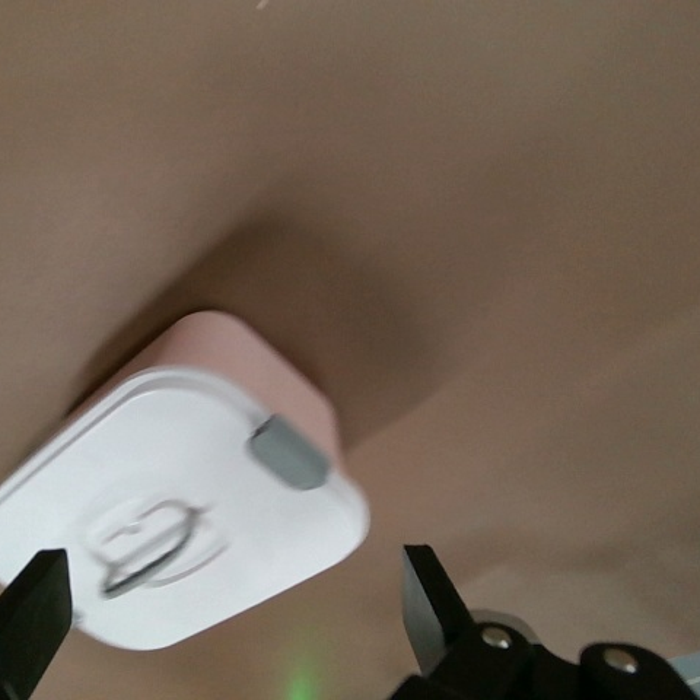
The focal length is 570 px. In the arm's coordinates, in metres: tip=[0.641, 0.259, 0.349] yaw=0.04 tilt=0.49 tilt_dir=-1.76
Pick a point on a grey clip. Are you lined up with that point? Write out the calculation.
Grey clip: at (289, 452)
Spot straight below the gripper: (305, 185)
Error right in the picture ≈ 0.001 m
Error up in the picture ≈ -0.138 m
Picture right, in the arm's axes = (cos(yaw), sin(yaw)) = (cos(0.04), sin(0.04)) = (0.999, 0.040)
Picture up, in the arm's axes = (-sin(yaw), cos(yaw)) = (-0.040, 0.999)
Move = error right × picture right + error up × picture up = 0.001 × (0.999, 0.040) + (-0.138) × (-0.040, 0.999) = (0.007, -0.138) m
New position = tip + move = (0.641, 0.259) + (0.007, -0.138) = (0.648, 0.121) m
Distance to move = √(0.007² + (-0.138)²) = 0.138 m
Lined up (within 0.02 m)? 0.138 ≥ 0.02, so no
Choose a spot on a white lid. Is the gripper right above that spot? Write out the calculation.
White lid: at (168, 525)
Spot straight below the gripper: (305, 185)
Error right in the picture ≈ -0.097 m
Error up in the picture ≈ -0.231 m
Picture right, in the arm's axes = (cos(yaw), sin(yaw)) = (cos(0.04), sin(0.04)) = (0.999, 0.040)
Picture up, in the arm's axes = (-sin(yaw), cos(yaw)) = (-0.040, 0.999)
Move = error right × picture right + error up × picture up = -0.097 × (0.999, 0.040) + (-0.231) × (-0.040, 0.999) = (-0.088, -0.235) m
New position = tip + move = (0.641, 0.259) + (-0.088, -0.235) = (0.553, 0.024) m
Distance to move = √((-0.088)² + (-0.235)²) = 0.251 m
Lined up (within 0.02 m)? 0.251 ≥ 0.02, so no
